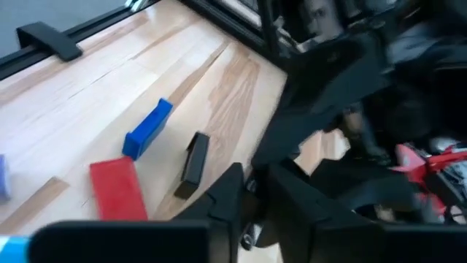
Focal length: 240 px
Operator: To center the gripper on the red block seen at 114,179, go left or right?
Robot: Left
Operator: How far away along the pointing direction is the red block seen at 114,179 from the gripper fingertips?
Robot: 7.9 centimetres
